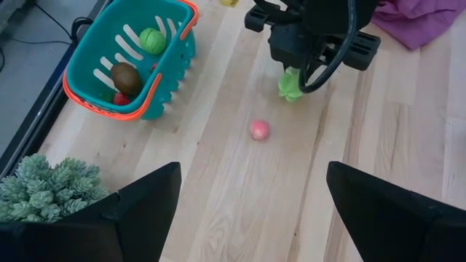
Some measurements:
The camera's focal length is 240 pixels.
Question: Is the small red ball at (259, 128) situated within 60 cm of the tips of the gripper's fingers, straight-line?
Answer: yes

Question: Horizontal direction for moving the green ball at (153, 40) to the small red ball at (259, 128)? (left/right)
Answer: right

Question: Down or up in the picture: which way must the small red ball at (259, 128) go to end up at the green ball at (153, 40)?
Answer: up

